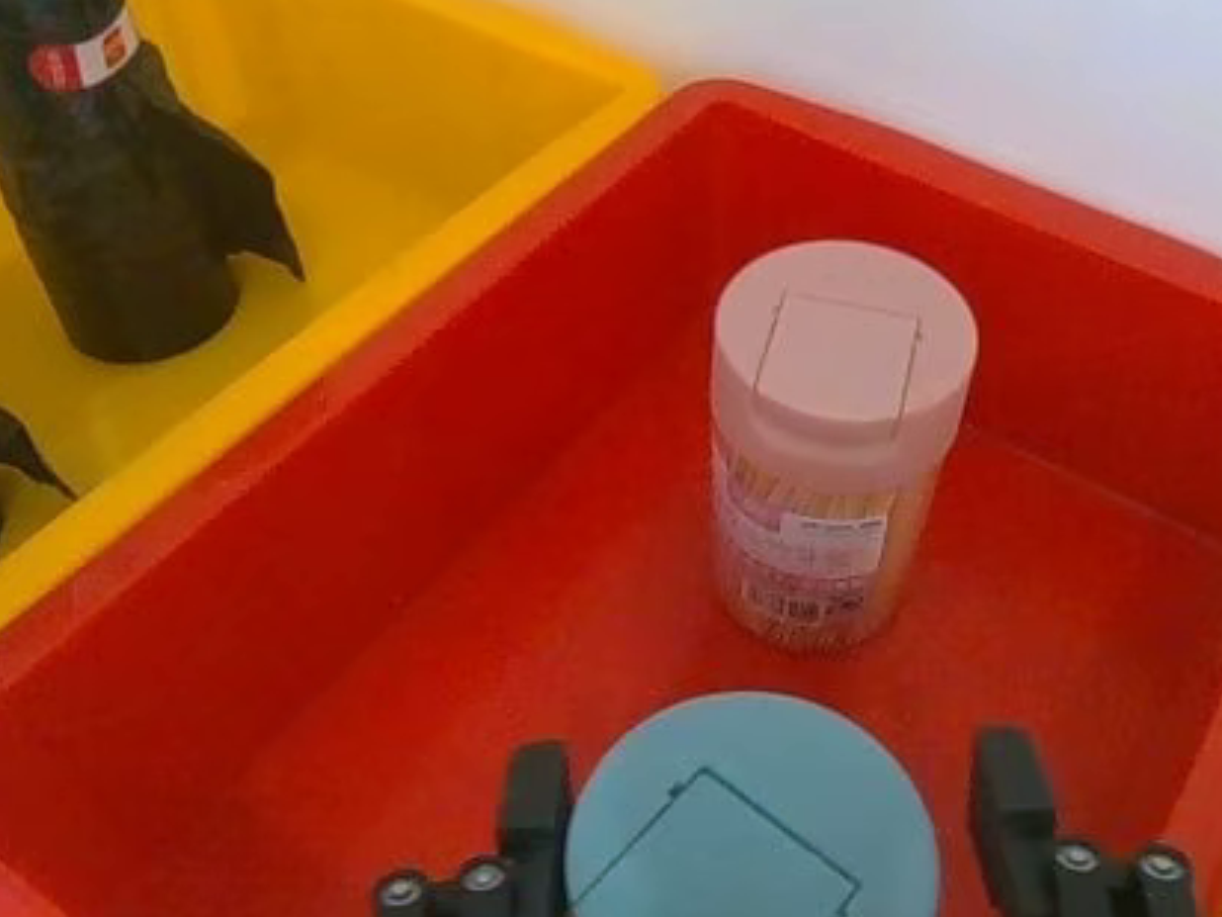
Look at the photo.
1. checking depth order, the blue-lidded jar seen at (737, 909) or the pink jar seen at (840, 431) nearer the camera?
The blue-lidded jar is nearer.
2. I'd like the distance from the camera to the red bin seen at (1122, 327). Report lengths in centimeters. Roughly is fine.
The camera is 26 cm from the red bin seen at (1122, 327).
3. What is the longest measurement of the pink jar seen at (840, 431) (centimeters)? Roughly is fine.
Probably 9 cm.
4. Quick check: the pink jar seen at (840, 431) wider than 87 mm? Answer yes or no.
no
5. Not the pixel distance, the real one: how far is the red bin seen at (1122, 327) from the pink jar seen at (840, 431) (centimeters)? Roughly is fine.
Straight line: 10 cm.
